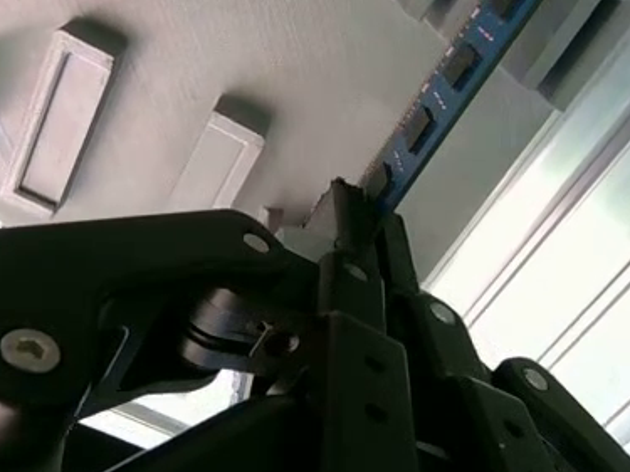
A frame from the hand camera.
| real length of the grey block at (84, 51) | 59 mm. |
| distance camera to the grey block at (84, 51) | 182 mm. |
